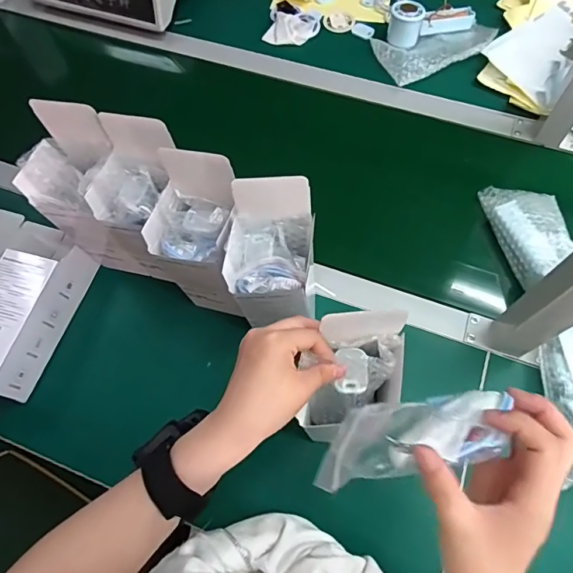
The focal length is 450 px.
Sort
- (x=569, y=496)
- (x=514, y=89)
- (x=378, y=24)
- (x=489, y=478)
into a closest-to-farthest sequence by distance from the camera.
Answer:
(x=489, y=478), (x=569, y=496), (x=514, y=89), (x=378, y=24)

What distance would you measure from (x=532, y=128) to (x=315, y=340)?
0.546 m

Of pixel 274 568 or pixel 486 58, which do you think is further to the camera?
pixel 486 58

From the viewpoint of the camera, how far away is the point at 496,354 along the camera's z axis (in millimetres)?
563

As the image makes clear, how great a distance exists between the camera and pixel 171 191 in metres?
0.452

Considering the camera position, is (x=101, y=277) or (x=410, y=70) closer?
(x=101, y=277)

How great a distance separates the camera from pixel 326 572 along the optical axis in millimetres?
393

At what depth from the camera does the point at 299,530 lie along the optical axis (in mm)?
428

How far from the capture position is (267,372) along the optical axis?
339 mm

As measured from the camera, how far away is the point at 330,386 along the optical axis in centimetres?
40.5

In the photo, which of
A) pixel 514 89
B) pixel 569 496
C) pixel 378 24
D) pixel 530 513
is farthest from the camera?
pixel 378 24

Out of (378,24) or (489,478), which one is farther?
(378,24)

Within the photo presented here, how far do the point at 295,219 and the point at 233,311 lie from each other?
17.6cm

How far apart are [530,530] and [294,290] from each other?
0.860 ft

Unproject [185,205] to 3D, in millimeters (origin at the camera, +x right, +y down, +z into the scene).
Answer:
(-105, -86, 472)

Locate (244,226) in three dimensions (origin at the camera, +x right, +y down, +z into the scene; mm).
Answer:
(-41, -60, 440)

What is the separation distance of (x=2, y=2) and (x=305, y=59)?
60.5 cm

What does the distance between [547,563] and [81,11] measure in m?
1.140

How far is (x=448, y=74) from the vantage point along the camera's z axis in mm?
706

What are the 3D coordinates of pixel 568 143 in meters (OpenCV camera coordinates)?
(0.428, -0.218, 0.653)

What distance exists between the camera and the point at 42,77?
3.712 ft

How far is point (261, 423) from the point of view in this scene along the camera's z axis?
341 millimetres

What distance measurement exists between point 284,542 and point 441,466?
22.6cm
